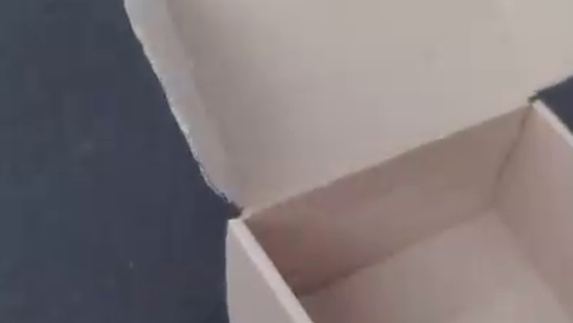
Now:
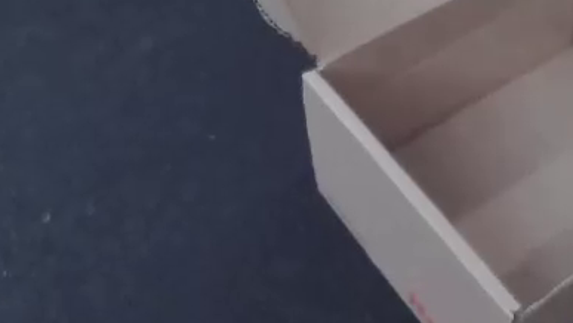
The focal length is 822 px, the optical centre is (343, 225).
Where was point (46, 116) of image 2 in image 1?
out of view
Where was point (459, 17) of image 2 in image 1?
[383, 179]
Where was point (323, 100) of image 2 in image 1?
[244, 246]
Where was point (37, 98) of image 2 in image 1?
out of view
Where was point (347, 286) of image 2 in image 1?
out of view
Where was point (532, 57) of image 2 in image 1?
[446, 219]
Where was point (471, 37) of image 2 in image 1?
[391, 199]
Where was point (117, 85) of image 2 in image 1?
[52, 193]
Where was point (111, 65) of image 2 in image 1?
[48, 173]
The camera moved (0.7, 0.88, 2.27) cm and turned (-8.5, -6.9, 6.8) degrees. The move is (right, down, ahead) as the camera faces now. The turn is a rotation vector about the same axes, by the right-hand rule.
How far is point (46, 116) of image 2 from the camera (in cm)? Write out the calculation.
Same point in image 1: out of view, so can't triangulate
Depth by eye ≈ 41.8 cm
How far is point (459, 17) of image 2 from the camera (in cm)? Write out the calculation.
Same point in image 1: (383, 179)
Lens distortion: too large to triangulate
Depth by eye ≈ 33.4 cm
